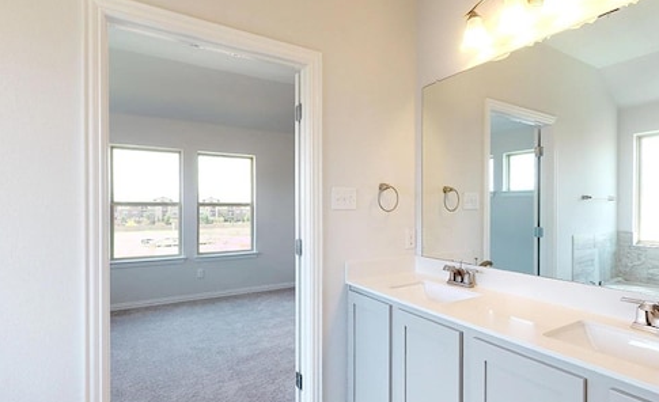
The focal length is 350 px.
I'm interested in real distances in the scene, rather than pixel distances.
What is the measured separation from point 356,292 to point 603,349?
113cm

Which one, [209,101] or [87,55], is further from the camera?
[209,101]

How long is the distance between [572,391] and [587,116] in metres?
1.15

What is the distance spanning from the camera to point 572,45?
1.43m

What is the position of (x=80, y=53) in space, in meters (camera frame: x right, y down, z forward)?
(-0.92, -0.55, 1.44)

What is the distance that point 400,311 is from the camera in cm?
158

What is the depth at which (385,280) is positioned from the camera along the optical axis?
2.01m

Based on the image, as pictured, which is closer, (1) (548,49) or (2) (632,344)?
(2) (632,344)

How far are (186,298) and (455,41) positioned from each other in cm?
476

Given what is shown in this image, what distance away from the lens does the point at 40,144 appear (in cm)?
140

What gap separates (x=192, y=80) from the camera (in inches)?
161

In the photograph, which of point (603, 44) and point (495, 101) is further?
point (495, 101)

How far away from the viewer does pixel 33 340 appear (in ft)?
4.51

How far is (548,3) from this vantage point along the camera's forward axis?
56.8 inches

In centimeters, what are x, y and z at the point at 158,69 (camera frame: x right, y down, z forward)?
(-172, -134, 386)

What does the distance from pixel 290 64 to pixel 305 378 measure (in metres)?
1.68

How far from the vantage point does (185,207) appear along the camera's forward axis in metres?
5.18

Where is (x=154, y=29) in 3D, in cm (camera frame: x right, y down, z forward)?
(-72, -71, 157)

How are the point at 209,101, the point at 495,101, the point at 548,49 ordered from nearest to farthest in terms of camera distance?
1. the point at 548,49
2. the point at 495,101
3. the point at 209,101

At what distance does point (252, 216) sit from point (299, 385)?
12.9 ft

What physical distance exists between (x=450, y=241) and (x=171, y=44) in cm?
298

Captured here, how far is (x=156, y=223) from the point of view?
16.7ft

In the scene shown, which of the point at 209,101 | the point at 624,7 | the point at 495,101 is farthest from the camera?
the point at 209,101
